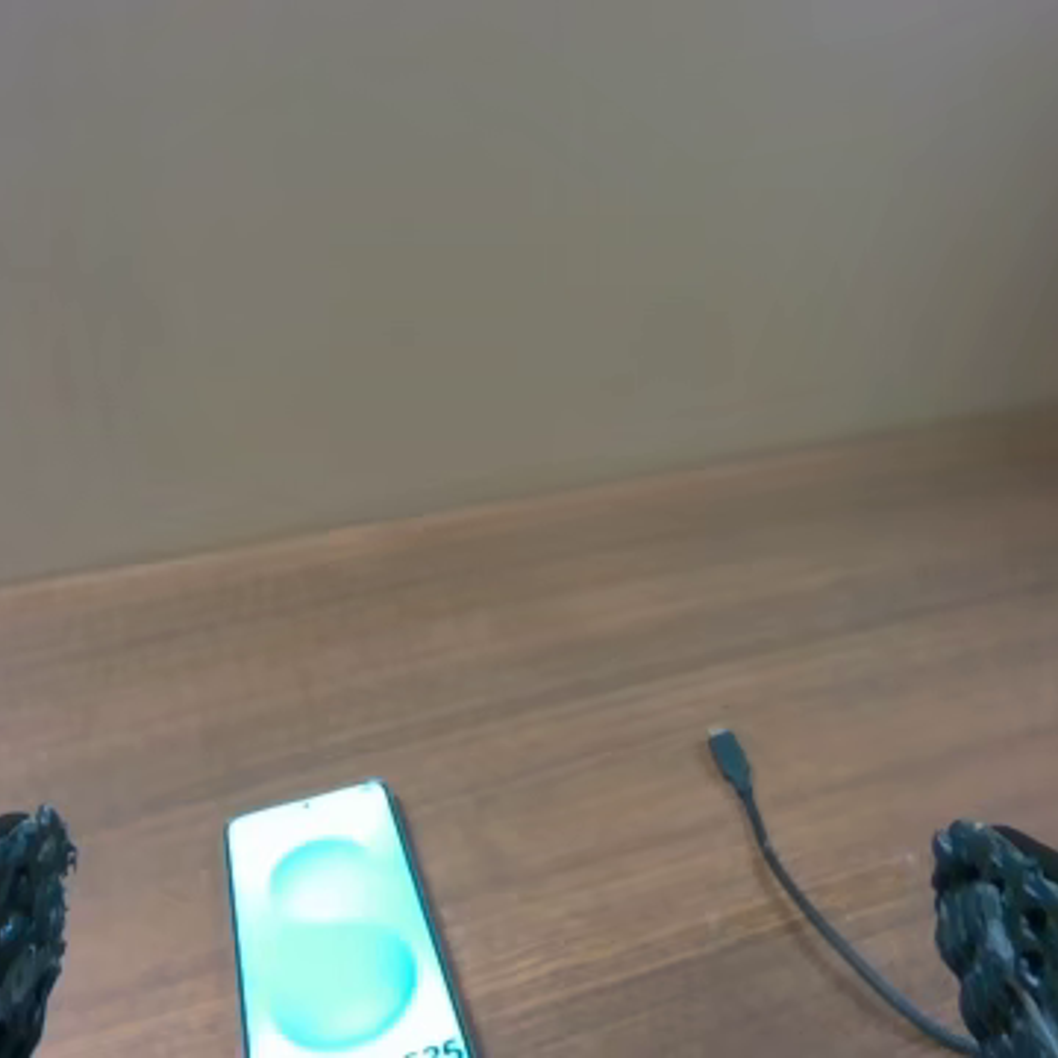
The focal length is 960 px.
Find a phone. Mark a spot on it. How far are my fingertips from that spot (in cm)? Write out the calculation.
Where the fingertips would meet: at (509, 868), depth ≈ 9.5 cm
Phone: at (345, 980), depth ≈ 32.7 cm
Forward = object depth − fingertip depth = 32.7 − 9.5 = 23.2 cm
Right of the fingertips ≈ -5.9 cm
Down from the fingertips ≈ 12.1 cm
Straight-line distance = √(forward² + right² + down²) = √(23.2² + (-5.9)² + 12.1²) = 26.8 cm
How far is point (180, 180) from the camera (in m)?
0.530
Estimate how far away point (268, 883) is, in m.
0.367
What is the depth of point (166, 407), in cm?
58.3
